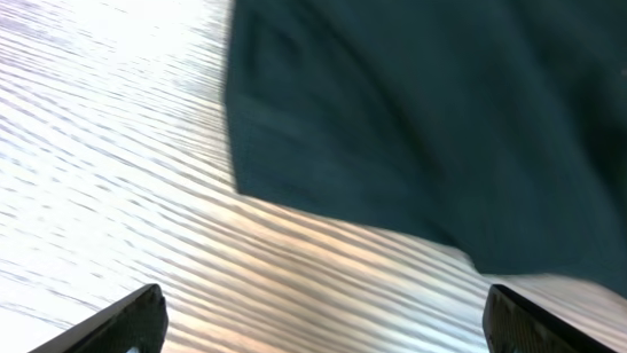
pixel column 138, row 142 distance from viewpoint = 180 millimeters
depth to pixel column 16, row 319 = 197 millimeters
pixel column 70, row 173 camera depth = 181 millimeters
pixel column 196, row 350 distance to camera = 209 millimeters
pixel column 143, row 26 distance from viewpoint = 168 millimeters
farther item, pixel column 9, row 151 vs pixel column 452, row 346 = pixel column 452, row 346
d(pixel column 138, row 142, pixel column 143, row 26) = 53 millimeters
